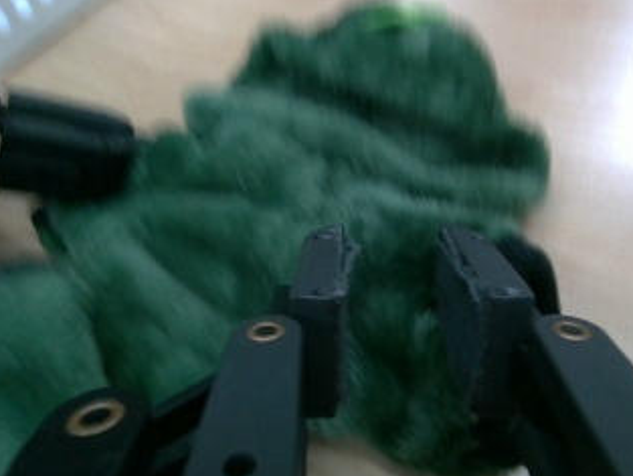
the surface at (124, 316) z distance from camera: 117 mm
lens-to-surface at (411, 300) distance: 101 mm
the surface at (569, 35) observed depth: 187 mm
depth reading for the surface at (17, 128): 147 mm
the surface at (502, 375) distance from lens: 74 mm
the surface at (195, 231) camera range: 127 mm
